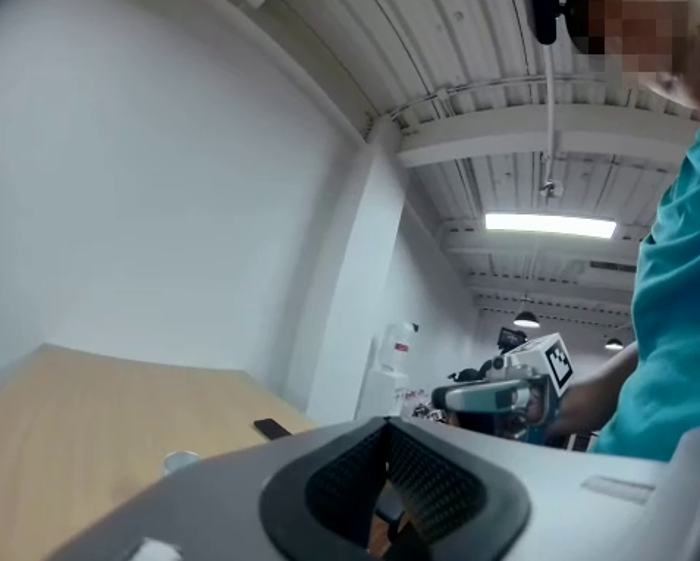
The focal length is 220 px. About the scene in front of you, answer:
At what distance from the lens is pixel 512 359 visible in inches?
9.21

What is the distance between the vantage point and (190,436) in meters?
0.441

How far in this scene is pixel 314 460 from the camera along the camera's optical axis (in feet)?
0.211

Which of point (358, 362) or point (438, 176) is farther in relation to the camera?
point (438, 176)

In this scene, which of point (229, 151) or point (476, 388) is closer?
point (476, 388)

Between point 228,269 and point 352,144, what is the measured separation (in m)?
1.376

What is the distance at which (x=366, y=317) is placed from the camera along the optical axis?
5.227 feet

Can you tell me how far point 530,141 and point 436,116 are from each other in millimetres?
800

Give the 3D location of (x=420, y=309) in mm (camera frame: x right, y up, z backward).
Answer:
(942, -374, -2848)

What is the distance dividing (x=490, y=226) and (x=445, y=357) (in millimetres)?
2831

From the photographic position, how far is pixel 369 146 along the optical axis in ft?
5.562

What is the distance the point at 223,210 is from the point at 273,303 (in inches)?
22.84

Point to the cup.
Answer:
(178, 460)

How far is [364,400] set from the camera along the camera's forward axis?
170.9 cm

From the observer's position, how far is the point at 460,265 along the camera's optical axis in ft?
13.352

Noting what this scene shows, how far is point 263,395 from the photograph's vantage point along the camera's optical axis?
86.8 cm

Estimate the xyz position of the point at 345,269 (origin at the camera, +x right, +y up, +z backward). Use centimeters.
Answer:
(-2.9, 7.1, -142.8)
